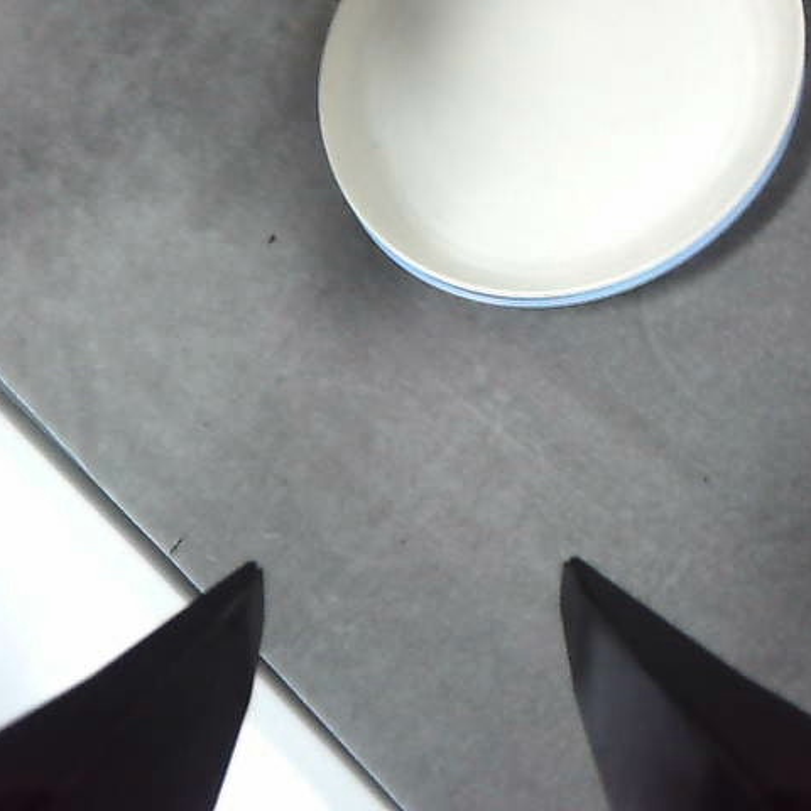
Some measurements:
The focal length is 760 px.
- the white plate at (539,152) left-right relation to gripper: right
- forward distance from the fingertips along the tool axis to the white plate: 255 millimeters
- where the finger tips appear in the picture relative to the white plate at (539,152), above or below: below
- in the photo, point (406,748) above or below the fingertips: below
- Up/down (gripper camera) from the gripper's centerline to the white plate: up
